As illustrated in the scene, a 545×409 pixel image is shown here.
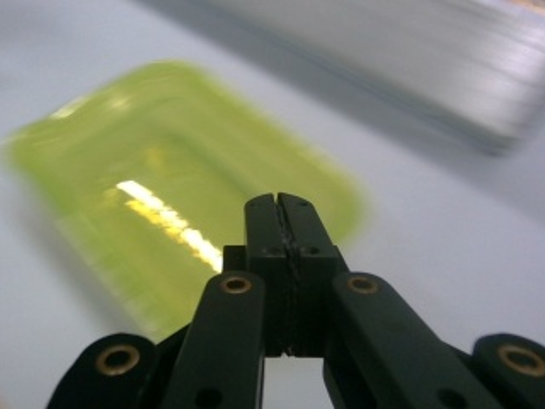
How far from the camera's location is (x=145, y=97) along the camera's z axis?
0.276 metres

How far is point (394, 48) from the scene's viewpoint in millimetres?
338

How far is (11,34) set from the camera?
296 mm

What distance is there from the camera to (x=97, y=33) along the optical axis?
0.308 metres

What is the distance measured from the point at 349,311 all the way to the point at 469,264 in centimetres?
19.8

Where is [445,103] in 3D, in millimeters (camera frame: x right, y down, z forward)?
(139, -82, 309)

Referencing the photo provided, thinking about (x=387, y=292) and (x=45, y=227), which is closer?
(x=387, y=292)

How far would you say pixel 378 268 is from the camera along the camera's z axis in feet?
0.731

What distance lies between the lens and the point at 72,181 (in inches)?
9.15

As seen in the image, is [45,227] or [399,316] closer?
[399,316]

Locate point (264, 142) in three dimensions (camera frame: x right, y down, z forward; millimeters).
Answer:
(-6, -45, 267)

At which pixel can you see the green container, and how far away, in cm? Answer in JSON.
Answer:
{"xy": [174, 196], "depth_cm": 23.6}

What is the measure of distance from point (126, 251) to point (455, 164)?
0.232m

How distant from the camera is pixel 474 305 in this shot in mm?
218

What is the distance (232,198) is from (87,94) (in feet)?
0.468

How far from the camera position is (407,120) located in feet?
0.960

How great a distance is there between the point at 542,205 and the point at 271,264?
0.858 ft
